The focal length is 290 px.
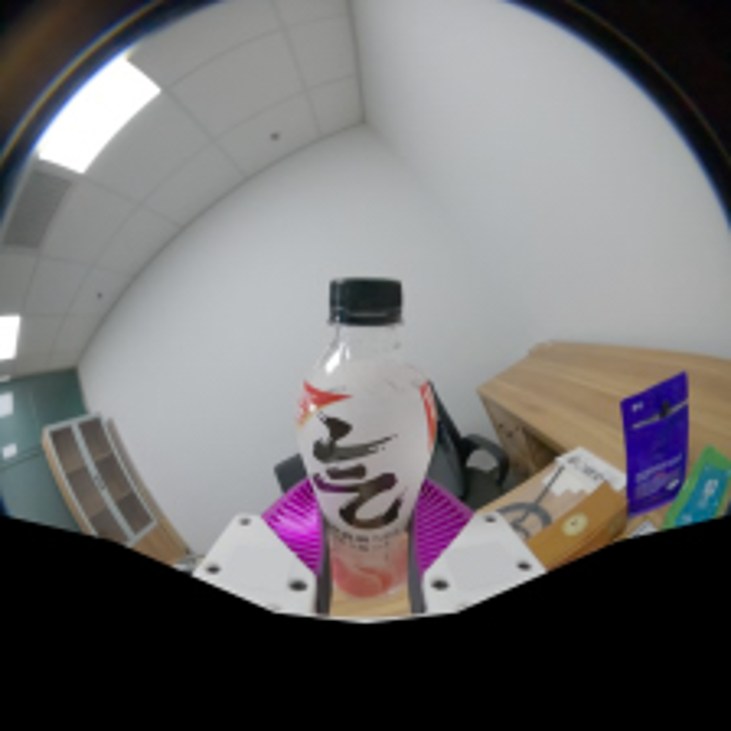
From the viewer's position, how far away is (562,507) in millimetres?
350

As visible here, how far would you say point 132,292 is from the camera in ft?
5.375

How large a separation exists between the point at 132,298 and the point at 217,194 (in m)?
1.074

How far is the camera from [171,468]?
172.3 centimetres

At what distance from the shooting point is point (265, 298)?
160.4cm

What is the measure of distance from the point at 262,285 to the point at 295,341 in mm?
402

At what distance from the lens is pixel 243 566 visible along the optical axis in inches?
2.49

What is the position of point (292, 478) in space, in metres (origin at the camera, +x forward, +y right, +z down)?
(1.405, -0.395, 0.605)

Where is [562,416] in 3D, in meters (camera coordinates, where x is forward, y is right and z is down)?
(0.598, 0.507, 0.133)

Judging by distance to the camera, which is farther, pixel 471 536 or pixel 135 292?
pixel 135 292

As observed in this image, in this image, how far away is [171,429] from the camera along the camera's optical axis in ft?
5.573

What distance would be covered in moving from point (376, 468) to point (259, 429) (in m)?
1.747

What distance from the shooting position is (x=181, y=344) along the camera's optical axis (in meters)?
1.648

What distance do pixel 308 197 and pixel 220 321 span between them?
0.960 metres

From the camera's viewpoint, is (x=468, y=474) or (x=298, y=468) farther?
(x=298, y=468)

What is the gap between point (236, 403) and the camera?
165.9 centimetres

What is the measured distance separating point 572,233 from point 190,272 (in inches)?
83.03

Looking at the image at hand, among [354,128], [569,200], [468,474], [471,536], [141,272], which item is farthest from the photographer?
[141,272]

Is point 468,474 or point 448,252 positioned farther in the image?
point 448,252

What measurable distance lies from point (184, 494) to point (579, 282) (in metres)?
2.747

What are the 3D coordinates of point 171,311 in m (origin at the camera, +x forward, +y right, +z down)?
(1.634, -1.366, -0.371)

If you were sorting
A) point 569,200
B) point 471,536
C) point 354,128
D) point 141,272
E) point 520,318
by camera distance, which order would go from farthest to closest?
point 141,272, point 354,128, point 520,318, point 569,200, point 471,536

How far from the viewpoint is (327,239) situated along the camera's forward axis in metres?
1.563
